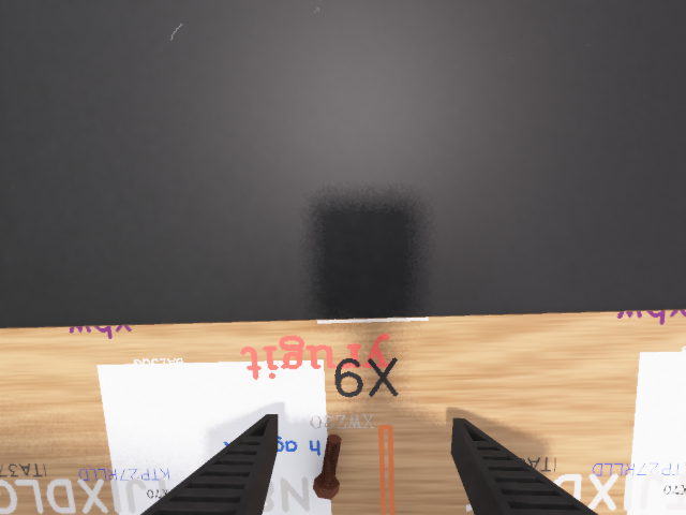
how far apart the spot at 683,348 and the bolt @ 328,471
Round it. approx. 15 cm
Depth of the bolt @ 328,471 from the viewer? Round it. approx. 17 cm
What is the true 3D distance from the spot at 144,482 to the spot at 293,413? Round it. approx. 7 cm
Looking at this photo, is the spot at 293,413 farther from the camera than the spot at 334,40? yes
